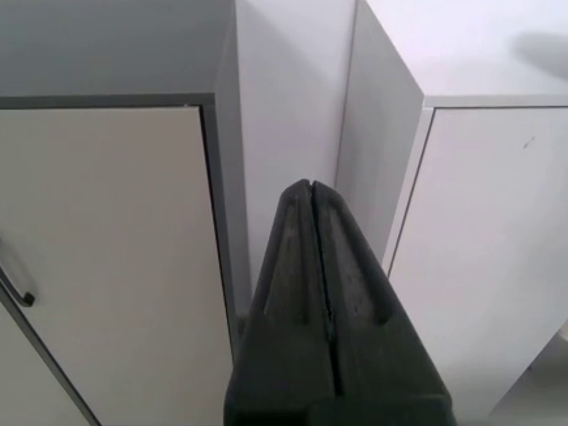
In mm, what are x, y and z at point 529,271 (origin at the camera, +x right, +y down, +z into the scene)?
(264, 63, 467)

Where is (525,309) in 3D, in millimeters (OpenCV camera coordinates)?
(289, 115, 518)

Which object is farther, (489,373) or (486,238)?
(489,373)

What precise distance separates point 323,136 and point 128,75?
38.3cm

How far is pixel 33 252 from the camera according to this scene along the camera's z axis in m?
0.424

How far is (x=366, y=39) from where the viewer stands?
1.640ft

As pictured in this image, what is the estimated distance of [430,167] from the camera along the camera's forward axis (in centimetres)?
36.2

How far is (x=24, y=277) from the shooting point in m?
0.450

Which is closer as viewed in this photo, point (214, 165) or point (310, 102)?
point (214, 165)

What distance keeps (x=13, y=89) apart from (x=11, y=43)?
101 mm

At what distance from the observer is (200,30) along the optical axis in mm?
415

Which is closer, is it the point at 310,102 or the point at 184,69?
the point at 184,69

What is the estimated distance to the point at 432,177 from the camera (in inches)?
14.55

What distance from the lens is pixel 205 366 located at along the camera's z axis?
0.592 metres

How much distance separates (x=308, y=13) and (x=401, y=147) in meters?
0.270

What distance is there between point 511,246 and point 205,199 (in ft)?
1.012

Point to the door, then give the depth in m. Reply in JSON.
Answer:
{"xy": [513, 234], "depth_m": 0.426}

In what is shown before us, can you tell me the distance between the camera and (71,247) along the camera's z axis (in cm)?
41.9
